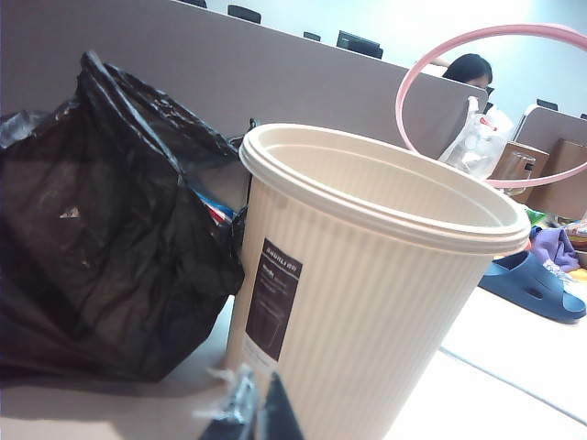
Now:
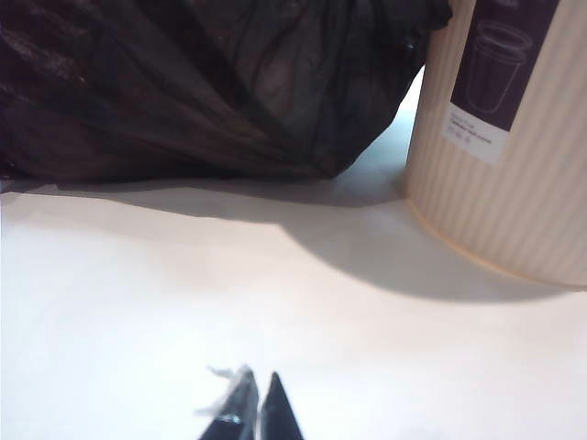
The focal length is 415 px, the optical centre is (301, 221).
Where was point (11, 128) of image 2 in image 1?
out of view
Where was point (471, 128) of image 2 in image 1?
[257, 353]
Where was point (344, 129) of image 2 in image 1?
[168, 349]
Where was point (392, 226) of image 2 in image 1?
[208, 415]
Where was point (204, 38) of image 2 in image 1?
[57, 294]
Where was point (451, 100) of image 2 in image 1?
[246, 330]
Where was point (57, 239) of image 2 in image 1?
out of view
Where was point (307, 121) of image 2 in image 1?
[138, 348]
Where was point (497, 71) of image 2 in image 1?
[268, 324]
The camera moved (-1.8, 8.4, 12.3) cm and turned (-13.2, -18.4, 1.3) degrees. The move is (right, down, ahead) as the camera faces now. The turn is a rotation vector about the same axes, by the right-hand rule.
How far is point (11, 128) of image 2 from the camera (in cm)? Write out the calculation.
In image 1: out of view, so can't triangulate
Estimated depth ≈ 28.5 cm
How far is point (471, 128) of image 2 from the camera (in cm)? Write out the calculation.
In image 1: (257, 353)
Lens distortion: small
Without the rotation = (257, 353) rotated by (13.2, 18.4, -1.3) degrees = (393, 253)
Parallax in y = 253 - 128 = 125 px
Pixels from centre = 253 - 221 = 32 px
Depth = (focal length * move down - pixels from centre * move ahead) / parallax = (415 * 8.4 - 32 * 12.3) / 125 = (3486 - 393.6) / 125 = 3092.4 / 125 = 24.7 cm
